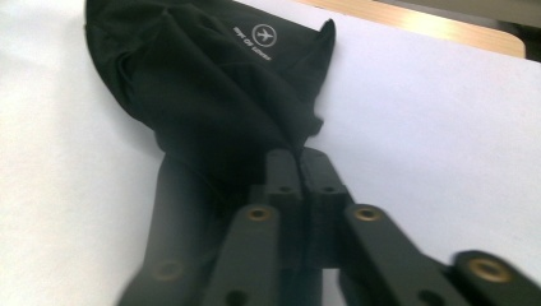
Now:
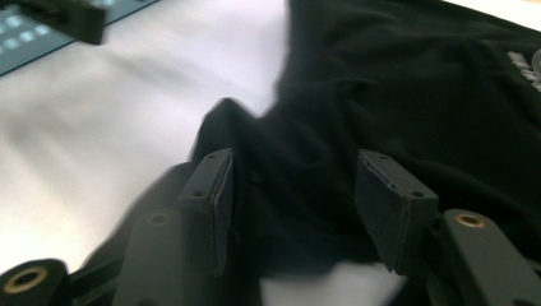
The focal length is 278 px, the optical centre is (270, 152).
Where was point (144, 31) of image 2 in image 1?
out of view
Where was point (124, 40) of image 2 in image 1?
out of view
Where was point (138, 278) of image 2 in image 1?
on the gripper
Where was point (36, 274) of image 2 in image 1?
on the gripper
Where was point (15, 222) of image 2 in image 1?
out of view
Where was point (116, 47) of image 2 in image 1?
out of view
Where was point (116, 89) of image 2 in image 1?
out of view
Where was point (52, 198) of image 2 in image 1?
out of view
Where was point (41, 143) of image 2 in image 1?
out of view
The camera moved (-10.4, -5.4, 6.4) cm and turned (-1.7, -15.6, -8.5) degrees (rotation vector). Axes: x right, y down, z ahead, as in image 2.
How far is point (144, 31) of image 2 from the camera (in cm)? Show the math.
Same point in image 1: out of view, so can't triangulate
Depth by eye ~ 30.4 cm
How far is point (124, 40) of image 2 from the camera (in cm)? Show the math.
Same point in image 1: out of view, so can't triangulate
Depth by eye ~ 29.8 cm
